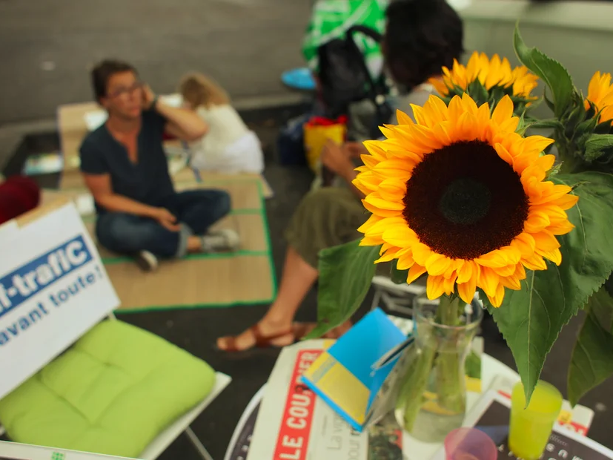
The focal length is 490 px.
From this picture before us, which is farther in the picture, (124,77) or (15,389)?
(124,77)

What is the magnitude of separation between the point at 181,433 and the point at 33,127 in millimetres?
2726

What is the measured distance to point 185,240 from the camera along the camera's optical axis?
2.14 m

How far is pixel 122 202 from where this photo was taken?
1985 mm

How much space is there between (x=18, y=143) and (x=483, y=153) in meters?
3.35

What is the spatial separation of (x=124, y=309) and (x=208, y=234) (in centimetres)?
54

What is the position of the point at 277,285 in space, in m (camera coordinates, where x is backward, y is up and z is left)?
(-2.02, -0.23, 0.12)

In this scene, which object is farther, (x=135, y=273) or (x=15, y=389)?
(x=135, y=273)

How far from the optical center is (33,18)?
603 centimetres

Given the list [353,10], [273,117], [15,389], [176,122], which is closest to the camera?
[15,389]

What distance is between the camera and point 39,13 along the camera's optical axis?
20.6ft

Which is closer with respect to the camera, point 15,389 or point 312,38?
point 15,389

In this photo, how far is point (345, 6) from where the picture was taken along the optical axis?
8.33ft

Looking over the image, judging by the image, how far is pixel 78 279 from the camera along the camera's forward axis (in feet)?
3.59

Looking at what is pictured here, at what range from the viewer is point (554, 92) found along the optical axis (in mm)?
543

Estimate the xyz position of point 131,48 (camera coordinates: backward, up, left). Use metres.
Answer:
(-5.01, 1.86, 1.79)

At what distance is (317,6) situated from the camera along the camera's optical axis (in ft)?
8.61

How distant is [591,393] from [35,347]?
1.58 meters

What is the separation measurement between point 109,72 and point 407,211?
1.58m

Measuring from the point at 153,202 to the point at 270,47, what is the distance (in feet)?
11.1

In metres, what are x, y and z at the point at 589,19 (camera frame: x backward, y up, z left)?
(-1.96, 0.83, -1.11)

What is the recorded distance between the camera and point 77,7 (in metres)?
6.59

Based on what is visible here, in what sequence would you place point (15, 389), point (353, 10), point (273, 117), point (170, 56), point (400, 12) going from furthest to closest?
point (170, 56) > point (273, 117) > point (353, 10) > point (400, 12) > point (15, 389)
